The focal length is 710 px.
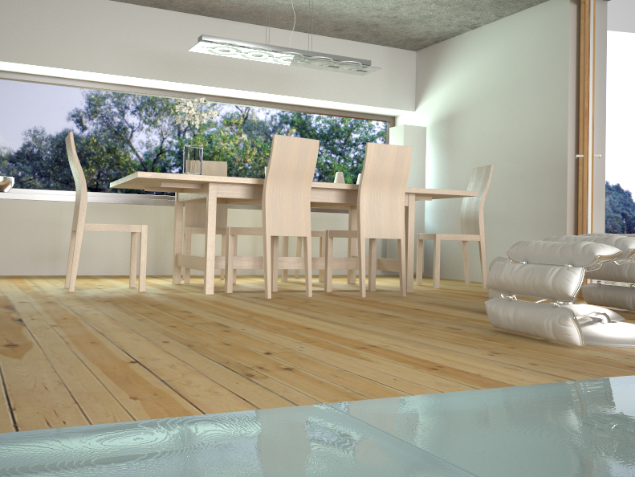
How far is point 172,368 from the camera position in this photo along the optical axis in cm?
205

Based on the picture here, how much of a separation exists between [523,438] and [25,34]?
227 inches

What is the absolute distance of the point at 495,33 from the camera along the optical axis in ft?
21.7

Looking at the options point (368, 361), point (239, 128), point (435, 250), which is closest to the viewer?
point (368, 361)

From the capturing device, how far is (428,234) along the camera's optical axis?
5856mm

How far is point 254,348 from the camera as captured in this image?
8.09ft

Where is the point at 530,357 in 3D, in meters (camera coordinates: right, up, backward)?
(0.72, -0.40, -2.42)

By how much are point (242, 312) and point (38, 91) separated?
3953mm

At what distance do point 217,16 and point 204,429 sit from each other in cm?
583

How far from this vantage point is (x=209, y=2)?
626cm

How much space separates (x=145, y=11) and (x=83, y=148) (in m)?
1.39

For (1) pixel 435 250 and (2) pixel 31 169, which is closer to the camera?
(1) pixel 435 250

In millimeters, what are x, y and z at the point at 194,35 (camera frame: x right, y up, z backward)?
(-1155, 1906, -6615)

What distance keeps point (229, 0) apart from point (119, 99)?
146 centimetres

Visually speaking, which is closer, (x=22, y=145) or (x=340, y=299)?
(x=340, y=299)

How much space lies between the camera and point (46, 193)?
6423mm

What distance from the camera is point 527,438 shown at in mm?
1426

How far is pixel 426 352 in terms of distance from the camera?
96.9 inches

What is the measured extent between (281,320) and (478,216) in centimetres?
299

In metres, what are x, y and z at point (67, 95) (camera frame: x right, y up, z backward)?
(-2.32, 1.32, -6.51)

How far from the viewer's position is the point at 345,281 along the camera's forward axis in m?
6.32

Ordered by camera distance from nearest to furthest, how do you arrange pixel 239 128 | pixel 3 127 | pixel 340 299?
pixel 340 299 < pixel 3 127 < pixel 239 128

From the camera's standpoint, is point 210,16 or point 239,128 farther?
point 239,128
